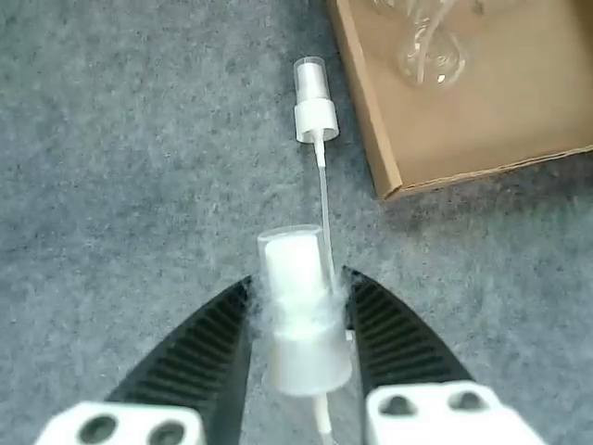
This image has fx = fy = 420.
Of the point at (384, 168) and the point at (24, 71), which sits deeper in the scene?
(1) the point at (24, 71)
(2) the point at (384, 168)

1

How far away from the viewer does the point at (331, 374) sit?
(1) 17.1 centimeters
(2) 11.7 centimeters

2

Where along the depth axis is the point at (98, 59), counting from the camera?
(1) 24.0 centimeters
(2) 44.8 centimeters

1

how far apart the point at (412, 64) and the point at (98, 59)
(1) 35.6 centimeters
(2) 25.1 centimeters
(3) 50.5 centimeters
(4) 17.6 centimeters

4

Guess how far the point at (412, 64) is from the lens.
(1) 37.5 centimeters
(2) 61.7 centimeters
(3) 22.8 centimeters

3

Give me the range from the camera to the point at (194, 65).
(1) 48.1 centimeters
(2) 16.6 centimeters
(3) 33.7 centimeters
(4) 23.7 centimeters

4

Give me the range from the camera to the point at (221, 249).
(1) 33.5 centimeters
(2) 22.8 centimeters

2

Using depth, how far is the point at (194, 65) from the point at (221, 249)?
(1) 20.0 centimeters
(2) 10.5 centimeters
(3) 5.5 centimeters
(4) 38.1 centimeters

2

